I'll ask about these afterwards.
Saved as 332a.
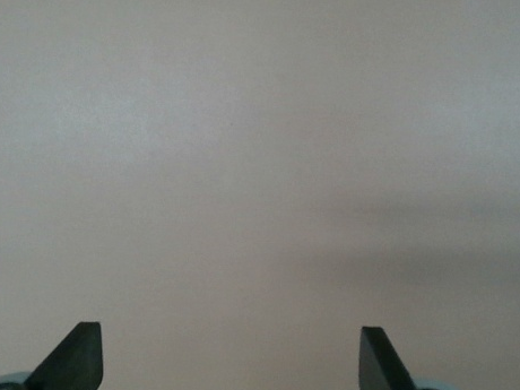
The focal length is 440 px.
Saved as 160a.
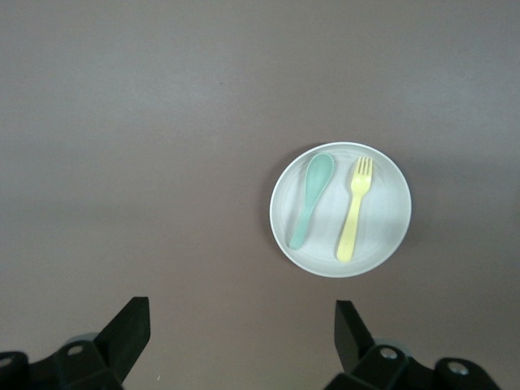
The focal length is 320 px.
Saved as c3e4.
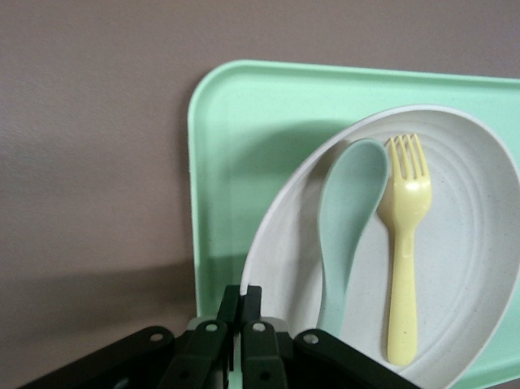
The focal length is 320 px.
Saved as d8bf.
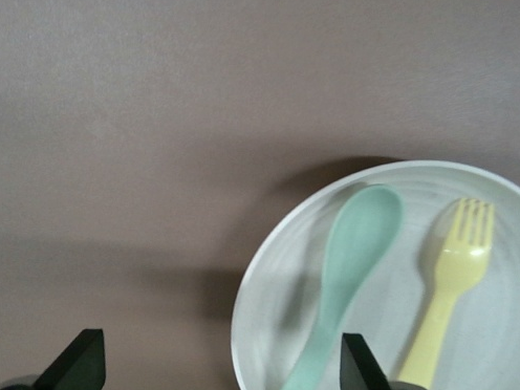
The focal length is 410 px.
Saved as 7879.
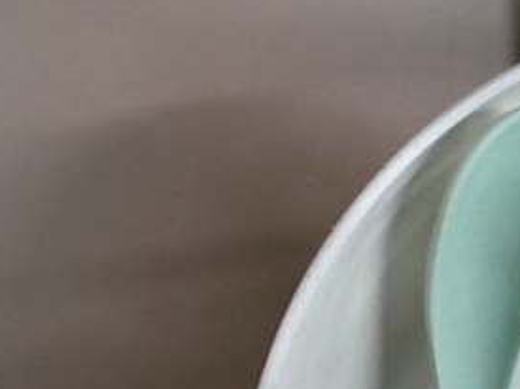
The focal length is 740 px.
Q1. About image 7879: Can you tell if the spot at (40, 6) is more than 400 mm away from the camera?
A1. Nope.

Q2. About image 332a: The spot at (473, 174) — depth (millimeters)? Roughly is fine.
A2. 629 mm.

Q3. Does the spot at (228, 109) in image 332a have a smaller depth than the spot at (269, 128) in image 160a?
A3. Nope.

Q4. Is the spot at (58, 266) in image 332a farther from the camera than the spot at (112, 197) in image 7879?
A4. Yep.

